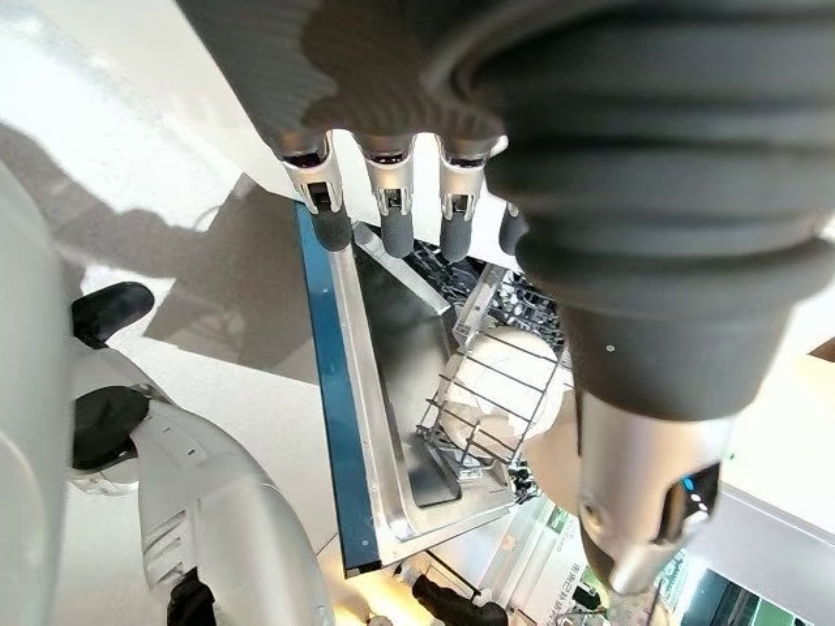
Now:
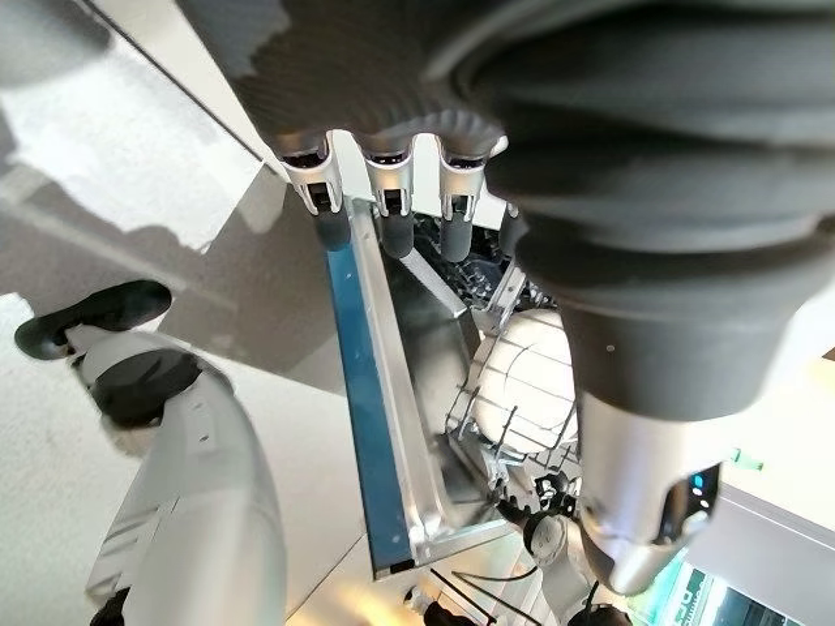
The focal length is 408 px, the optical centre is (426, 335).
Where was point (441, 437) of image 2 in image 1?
[417, 438]
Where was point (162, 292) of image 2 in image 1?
[145, 293]
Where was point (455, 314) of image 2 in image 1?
[439, 312]
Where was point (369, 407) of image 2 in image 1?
[342, 417]
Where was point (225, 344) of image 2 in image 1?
[211, 344]
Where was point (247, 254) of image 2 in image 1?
[230, 257]
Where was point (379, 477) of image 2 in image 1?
[350, 484]
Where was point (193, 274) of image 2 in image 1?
[177, 278]
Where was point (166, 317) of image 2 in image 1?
[151, 321]
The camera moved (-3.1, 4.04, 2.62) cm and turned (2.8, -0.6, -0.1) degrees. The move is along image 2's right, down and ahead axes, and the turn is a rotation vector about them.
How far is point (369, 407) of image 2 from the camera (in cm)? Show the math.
Same point in image 1: (342, 417)
Lens distortion: small
Without the rotation = (342, 417) rotated by (-2.8, 0.6, 0.1) degrees = (345, 438)
Disparity in y = 438 - 407 = 31 px
Pixels from centre = 438 - 335 = 103 px
Depth = (focal length * move down - pixels from centre * move ahead) / disparity = (408 * 4.04 - 103 * 2.62) / 31 = (1648.32 - 269.86) / 31 = 1378.46 / 31 = 44.5 cm
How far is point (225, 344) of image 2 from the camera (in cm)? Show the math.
Same point in image 1: (211, 344)
Lens distortion: small
Without the rotation = (211, 344) rotated by (-2.8, 0.6, 0.1) degrees = (216, 364)
Disparity in y = 364 - 344 = 20 px
Pixels from centre = 364 - 335 = 29 px
Depth = (focal length * move down - pixels from centre * move ahead) / disparity = (408 * 4.04 - 29 * 2.62) / 20 = (1648.32 - 75.98) / 20 = 1572.34 / 20 = 78.6 cm
